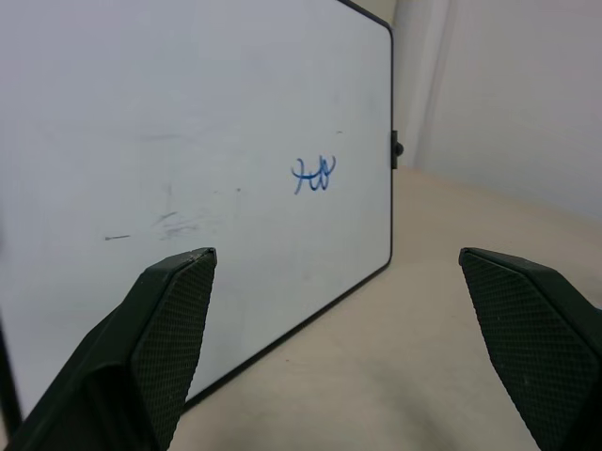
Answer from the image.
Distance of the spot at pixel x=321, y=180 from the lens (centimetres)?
The z-distance from the camera to the spot at pixel x=321, y=180 is 23.6 cm.

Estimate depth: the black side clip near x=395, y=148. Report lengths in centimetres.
The scene depth at the black side clip near x=395, y=148 is 32.4 cm.

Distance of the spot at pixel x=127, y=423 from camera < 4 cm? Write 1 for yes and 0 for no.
0

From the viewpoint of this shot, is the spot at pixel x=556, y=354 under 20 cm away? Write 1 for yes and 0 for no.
1

